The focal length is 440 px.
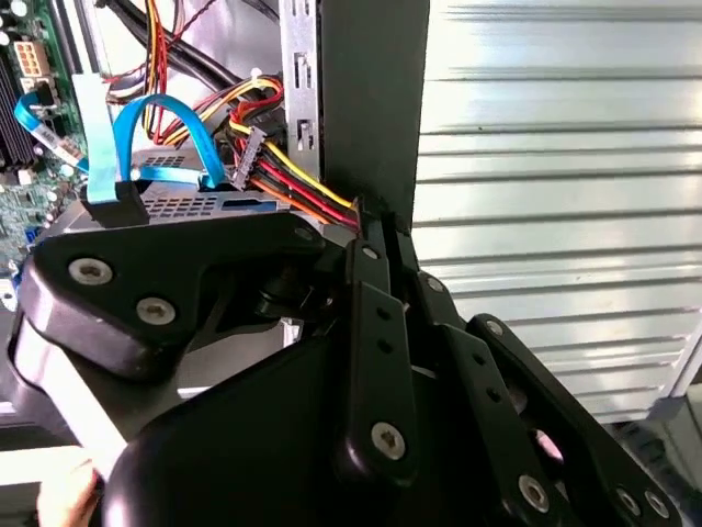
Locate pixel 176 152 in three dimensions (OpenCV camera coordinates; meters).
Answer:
(-0.117, -0.074, 0.291)

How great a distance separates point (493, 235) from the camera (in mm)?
393

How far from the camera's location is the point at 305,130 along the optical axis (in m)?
0.159

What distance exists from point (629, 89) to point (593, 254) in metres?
0.152

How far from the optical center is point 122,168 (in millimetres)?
125

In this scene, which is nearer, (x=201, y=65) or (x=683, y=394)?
(x=201, y=65)

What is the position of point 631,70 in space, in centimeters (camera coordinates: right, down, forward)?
(21.6, -14.6, 32.8)

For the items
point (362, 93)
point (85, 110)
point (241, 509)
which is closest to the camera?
point (241, 509)

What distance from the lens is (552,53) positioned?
316 millimetres

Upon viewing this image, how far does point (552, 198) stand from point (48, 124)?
391 mm

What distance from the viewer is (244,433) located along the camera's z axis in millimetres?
64

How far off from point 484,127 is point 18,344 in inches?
13.21

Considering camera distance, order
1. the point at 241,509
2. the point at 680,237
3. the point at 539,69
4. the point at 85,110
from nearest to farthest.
1. the point at 241,509
2. the point at 85,110
3. the point at 539,69
4. the point at 680,237

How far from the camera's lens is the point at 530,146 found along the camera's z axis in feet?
1.159

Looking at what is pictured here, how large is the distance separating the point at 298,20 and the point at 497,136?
24.6 centimetres

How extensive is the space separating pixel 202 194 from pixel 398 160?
0.122 m

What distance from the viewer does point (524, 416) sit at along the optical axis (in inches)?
4.20

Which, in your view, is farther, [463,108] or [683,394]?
[683,394]

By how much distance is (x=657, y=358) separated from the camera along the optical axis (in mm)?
495

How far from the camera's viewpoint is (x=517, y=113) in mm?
338

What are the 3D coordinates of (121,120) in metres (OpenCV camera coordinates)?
(-0.076, -0.047, 0.143)

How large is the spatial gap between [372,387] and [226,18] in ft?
0.927
